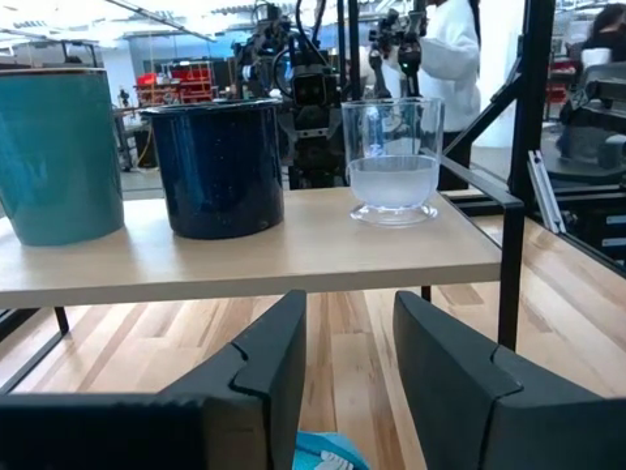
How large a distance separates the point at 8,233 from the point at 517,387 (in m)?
0.385

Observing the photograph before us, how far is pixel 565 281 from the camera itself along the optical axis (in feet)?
1.662

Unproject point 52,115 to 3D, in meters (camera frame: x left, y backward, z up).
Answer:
(0.163, -0.266, 0.075)

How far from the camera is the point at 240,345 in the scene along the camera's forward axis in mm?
73

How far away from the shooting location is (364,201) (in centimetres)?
31.4

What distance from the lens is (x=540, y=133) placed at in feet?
2.333

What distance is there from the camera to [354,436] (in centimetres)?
30.9

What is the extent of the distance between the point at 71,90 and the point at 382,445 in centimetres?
31.8

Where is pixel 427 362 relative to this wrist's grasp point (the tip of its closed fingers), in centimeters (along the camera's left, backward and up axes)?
(-1.0, 2.8, -0.4)

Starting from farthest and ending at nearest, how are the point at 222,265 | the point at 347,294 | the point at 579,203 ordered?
the point at 579,203, the point at 347,294, the point at 222,265

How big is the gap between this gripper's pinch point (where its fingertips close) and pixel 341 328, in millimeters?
353

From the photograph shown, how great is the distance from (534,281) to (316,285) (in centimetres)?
39.0

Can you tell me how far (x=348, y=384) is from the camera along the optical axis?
36.4cm

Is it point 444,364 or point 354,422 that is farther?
point 354,422

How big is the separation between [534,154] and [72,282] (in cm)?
72.2

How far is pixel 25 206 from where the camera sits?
28.7cm

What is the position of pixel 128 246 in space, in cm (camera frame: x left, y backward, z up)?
(12.7, -29.3, -0.8)

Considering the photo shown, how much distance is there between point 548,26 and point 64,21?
185.80 inches

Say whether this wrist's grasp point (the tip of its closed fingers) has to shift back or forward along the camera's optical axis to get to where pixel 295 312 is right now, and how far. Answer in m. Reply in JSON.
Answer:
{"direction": "back", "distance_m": 0.020}

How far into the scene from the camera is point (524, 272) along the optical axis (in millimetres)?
538

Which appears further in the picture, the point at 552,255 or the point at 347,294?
the point at 552,255

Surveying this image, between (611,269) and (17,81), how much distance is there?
0.634m

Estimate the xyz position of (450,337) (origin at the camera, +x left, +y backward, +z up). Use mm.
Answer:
(-25, -77, -19)

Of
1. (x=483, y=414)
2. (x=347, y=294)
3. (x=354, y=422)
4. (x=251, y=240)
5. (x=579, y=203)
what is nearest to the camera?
(x=483, y=414)

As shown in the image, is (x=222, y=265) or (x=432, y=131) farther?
(x=432, y=131)

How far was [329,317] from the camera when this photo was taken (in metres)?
0.475

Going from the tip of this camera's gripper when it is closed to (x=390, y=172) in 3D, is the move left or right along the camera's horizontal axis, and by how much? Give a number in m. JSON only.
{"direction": "right", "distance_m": 0.042}
